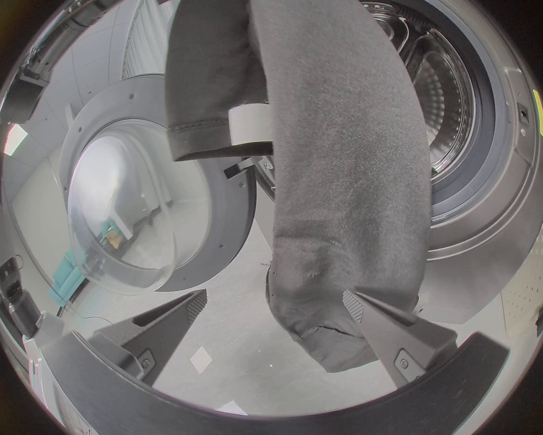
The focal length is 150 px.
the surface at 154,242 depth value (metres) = 0.24
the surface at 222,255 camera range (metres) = 0.29
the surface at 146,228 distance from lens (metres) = 0.23
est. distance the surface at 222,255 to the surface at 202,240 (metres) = 0.05
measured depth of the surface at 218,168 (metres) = 0.22
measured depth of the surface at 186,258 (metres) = 0.27
